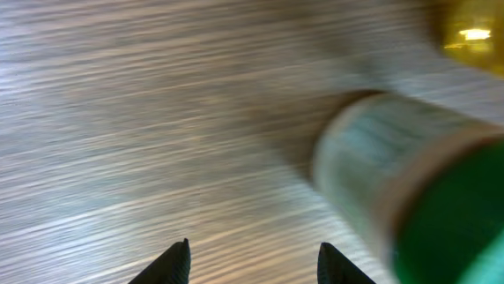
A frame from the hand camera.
Input: If this picture were rotated 90 degrees counterclockwise, which of the green-lidded jar at (426, 173) or the yellow bottle at (492, 18) would be further left?
Output: the yellow bottle
Input: Rebuilding this photo as paper cutout layers, should the green lid at (466, 257) be placed in front of the yellow bottle at (492, 18)?
Output: yes
Input: After mirroring the image left-to-right, which would appear higher, the yellow bottle at (492, 18) or the green-lidded jar at (426, 173)?
Output: the yellow bottle
Input: In the OpenGL convention, where the camera looks down the negative z axis, which object has the more negative z value, the yellow bottle at (492, 18) or the green lid at (466, 257)?
Output: the yellow bottle
Input: Relative to the gripper in the camera image, which side does the yellow bottle at (492, 18) occupy, right or left?
Output: right
